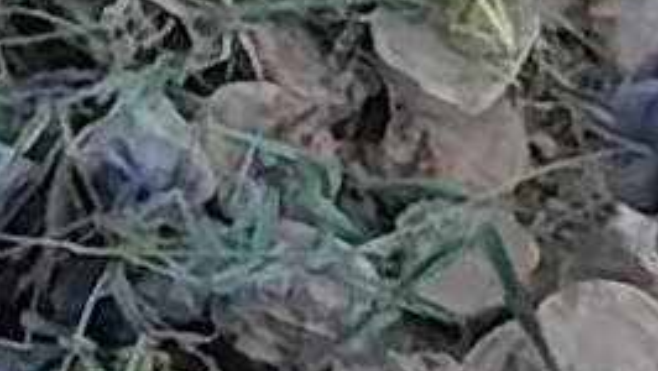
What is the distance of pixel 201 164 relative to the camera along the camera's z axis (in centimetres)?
74.3

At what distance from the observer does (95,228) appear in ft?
2.254

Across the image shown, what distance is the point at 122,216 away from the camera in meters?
0.683

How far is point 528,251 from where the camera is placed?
78.9 centimetres

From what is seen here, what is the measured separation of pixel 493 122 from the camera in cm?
81.5

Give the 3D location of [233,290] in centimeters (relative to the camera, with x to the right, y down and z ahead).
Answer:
(-4.4, 4.9, 74.4)

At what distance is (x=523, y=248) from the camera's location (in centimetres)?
79.1

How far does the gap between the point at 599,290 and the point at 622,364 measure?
1.60 inches

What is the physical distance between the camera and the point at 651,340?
73.8cm

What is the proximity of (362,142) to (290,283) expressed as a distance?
95mm

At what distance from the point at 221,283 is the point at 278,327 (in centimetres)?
3.6

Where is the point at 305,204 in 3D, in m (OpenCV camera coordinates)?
(-0.011, 0.009, 0.769)

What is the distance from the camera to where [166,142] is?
718 mm

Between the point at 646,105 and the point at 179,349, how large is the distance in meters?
0.288

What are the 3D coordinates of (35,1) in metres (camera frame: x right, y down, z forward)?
(-0.143, -0.090, 0.773)

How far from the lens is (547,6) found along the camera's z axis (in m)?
0.857

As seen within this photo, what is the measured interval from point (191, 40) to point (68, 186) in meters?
0.119
